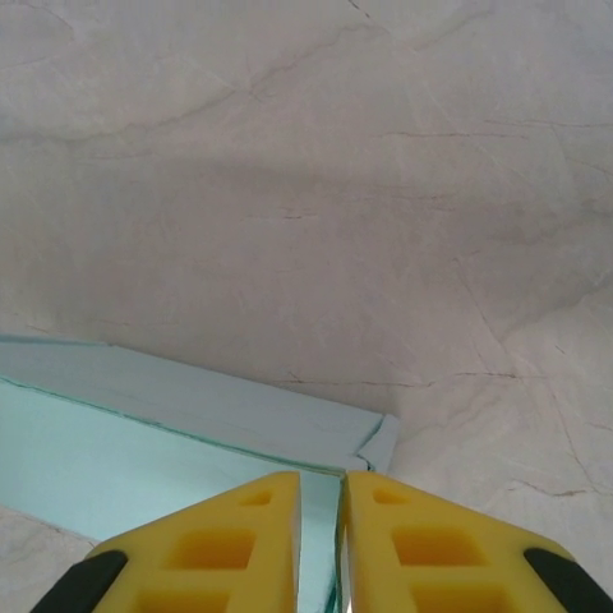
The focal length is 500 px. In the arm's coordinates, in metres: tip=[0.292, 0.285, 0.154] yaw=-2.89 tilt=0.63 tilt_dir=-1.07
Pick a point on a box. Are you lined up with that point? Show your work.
Box: at (101, 434)
Where the gripper would land if lowered straight down: (371, 432)
Error right in the image ≈ -0.067 m
Error up in the image ≈ 0.008 m
Image right, in the arm's axes = (cos(yaw), sin(yaw)) = (cos(-2.89), sin(-2.89)) = (-0.969, -0.249)
Image up, in the arm's axes = (-sin(yaw), cos(yaw)) = (0.249, -0.969)
Move = error right × image right + error up × image up = -0.067 × (-0.969, -0.249) + 0.008 × (0.249, -0.969) = (0.067, 0.009) m
Target = tip + move = (0.292, 0.285) + (0.067, 0.009) = (0.359, 0.294) m
Distance to move = √(0.067² + 0.009²) = 0.068 m
Lined up (within 0.02 m)? 0.068 ≥ 0.02, so no
